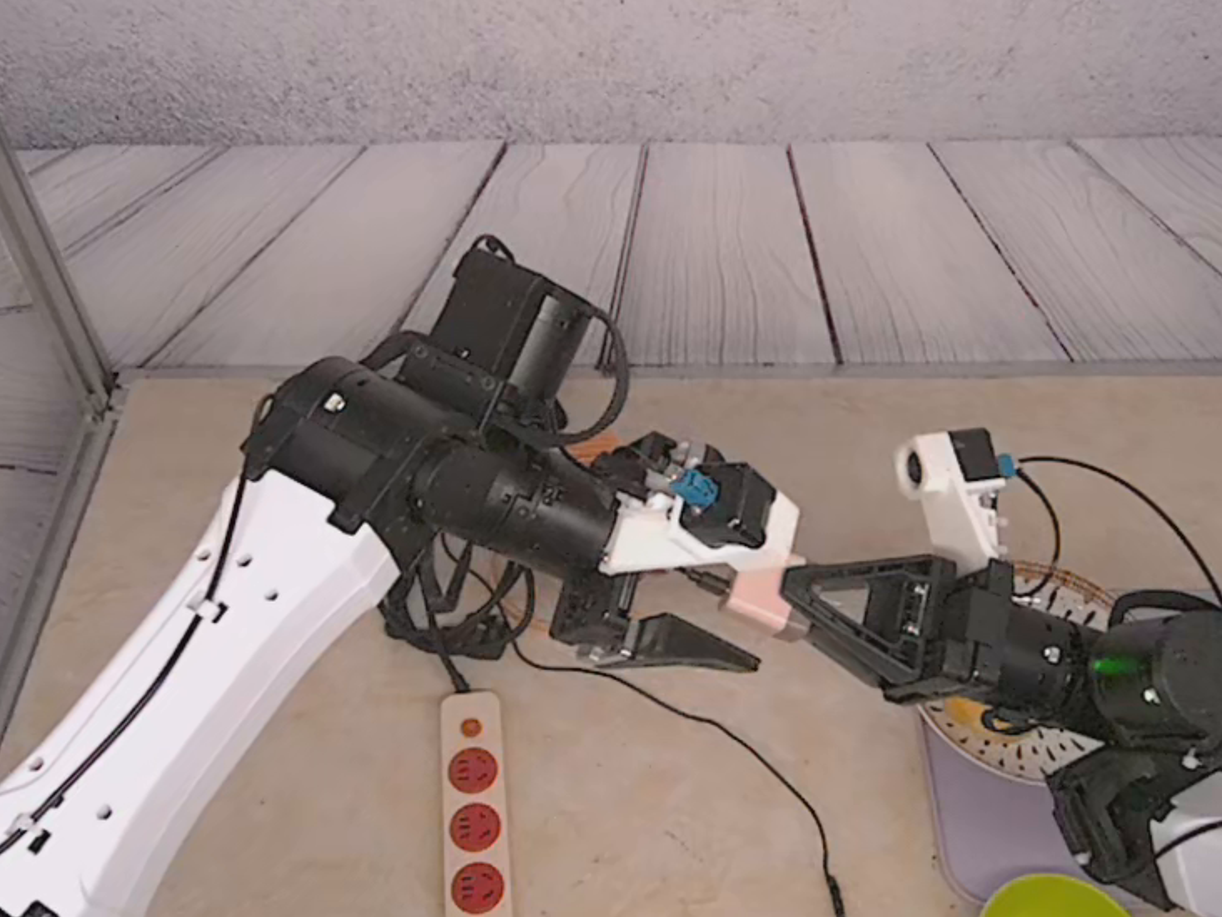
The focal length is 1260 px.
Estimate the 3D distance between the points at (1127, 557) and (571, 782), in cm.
52.3
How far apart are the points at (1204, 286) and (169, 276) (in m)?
0.98
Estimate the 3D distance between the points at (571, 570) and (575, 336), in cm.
11.0
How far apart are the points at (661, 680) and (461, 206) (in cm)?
45.3
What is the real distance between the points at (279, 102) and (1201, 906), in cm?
88.3
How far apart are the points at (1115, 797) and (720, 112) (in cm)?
64.7
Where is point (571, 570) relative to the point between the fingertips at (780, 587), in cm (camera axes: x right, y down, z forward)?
-10.4, -1.2, -4.6
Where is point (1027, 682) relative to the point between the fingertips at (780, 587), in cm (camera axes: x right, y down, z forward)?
12.6, 4.8, 0.0
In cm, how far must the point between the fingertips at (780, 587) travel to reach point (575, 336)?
16.9
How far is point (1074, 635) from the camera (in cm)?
65.8
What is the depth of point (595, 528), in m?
0.59
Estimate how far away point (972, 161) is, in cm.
109.2
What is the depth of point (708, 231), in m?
1.14
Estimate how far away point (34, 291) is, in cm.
115.5
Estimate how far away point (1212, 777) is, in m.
0.63
